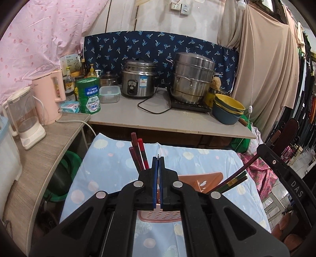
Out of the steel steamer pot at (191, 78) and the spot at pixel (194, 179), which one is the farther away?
steel steamer pot at (191, 78)
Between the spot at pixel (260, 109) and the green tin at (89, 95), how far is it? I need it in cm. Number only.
150.2
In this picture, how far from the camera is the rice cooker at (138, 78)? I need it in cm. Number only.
73.1
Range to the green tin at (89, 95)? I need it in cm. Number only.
52.3
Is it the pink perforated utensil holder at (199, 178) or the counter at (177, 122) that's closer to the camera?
pink perforated utensil holder
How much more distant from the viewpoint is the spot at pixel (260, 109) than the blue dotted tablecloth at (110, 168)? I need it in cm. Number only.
57.7
